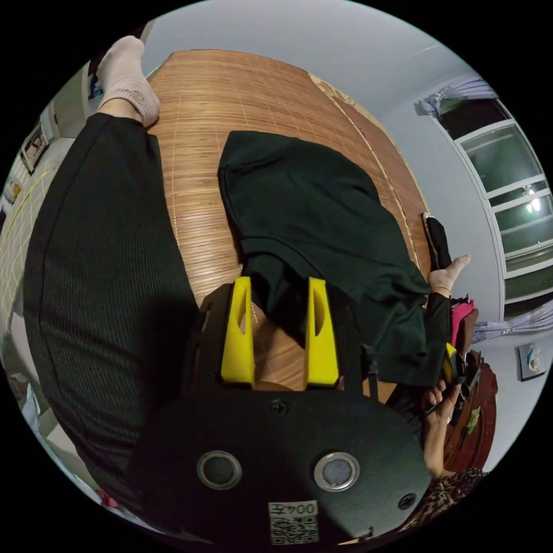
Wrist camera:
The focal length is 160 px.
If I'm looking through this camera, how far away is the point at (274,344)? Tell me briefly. Depth: 0.219 metres.
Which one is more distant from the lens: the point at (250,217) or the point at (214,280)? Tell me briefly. The point at (250,217) is further.
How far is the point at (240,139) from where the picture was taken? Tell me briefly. Maybe 0.208 metres.
